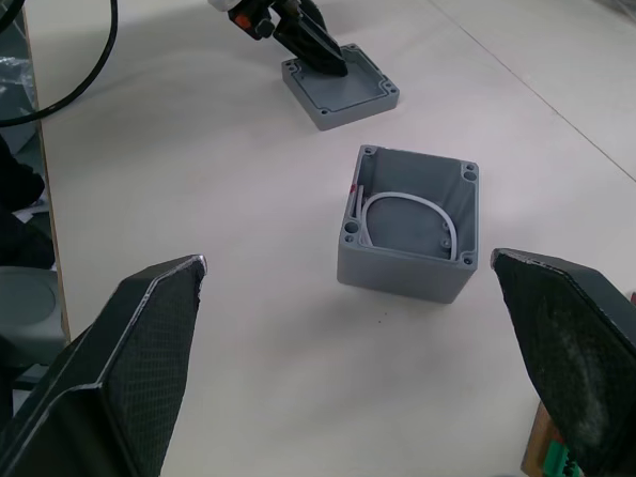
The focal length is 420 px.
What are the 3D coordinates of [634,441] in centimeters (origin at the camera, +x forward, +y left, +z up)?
(6.0, -4.7, -3.0)

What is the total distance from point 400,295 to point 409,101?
179mm

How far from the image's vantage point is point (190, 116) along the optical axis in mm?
337

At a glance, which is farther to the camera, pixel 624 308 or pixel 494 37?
pixel 494 37

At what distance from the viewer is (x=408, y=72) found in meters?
0.37

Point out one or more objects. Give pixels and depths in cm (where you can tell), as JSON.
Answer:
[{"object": "box", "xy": [409, 226], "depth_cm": 26.7}, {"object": "lid", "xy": [340, 87], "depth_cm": 35.8}, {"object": "small green connector", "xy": [558, 459]}, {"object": "pale table", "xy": [226, 189]}]

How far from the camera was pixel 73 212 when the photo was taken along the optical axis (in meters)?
0.29

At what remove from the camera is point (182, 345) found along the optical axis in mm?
85

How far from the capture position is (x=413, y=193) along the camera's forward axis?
271mm

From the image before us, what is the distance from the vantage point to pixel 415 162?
25.6 centimetres

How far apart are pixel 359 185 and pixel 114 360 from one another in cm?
21.1

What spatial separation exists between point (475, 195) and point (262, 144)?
16.2 centimetres

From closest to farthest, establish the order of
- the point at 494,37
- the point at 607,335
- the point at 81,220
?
the point at 607,335 → the point at 81,220 → the point at 494,37

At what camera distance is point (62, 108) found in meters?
0.35

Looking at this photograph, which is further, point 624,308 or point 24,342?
point 24,342

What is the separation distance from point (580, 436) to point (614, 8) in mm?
569

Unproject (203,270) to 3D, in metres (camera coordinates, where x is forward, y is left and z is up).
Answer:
(0.104, 0.029, -0.008)

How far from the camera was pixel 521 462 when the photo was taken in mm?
196
